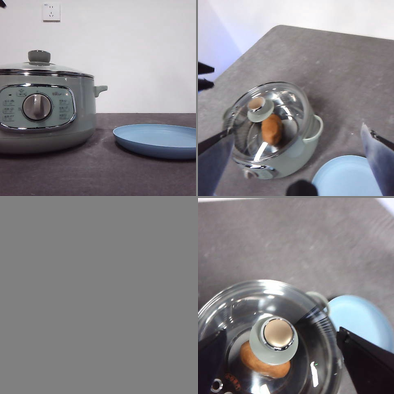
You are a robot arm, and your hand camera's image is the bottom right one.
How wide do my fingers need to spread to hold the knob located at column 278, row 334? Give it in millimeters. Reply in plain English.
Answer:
A gripper closing on the knob located at column 278, row 334 needs an opening of about 67 millimeters.
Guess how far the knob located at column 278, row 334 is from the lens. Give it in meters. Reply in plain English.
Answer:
The depth of the knob located at column 278, row 334 is 0.247 meters.
